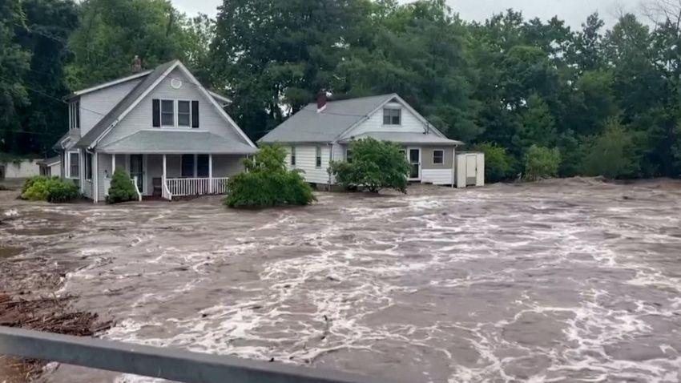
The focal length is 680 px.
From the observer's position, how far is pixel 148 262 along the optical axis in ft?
47.2

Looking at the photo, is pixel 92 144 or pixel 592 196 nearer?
pixel 92 144

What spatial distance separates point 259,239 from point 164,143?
41.8ft

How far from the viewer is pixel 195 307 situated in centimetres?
1031

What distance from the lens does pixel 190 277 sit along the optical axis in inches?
499

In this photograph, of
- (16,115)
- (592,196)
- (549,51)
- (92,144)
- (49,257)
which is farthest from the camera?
(549,51)

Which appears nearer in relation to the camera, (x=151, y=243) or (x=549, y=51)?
(x=151, y=243)

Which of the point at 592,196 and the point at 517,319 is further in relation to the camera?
the point at 592,196

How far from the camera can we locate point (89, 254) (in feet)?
50.5

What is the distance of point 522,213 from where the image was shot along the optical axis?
24.6m

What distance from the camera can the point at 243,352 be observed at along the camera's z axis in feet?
26.6

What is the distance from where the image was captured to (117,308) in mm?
10219

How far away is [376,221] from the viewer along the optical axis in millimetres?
21984

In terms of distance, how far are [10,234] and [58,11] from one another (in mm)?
34701

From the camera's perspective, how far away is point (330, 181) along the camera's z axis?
35812 millimetres

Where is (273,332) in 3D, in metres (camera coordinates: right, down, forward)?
(-0.89, 1.87, 9.05)

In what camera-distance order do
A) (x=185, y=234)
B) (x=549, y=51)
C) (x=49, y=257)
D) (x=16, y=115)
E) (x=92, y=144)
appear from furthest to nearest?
(x=549, y=51), (x=16, y=115), (x=92, y=144), (x=185, y=234), (x=49, y=257)

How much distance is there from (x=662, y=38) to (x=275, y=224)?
3855 cm

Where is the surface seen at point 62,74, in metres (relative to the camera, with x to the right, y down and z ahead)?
(-20.22, -8.52, 49.53)

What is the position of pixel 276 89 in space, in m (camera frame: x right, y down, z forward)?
(-4.97, -7.98, 53.25)

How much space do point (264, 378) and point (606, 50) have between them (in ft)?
223

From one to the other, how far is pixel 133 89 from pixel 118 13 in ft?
67.4

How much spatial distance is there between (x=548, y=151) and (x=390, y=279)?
34.5 metres
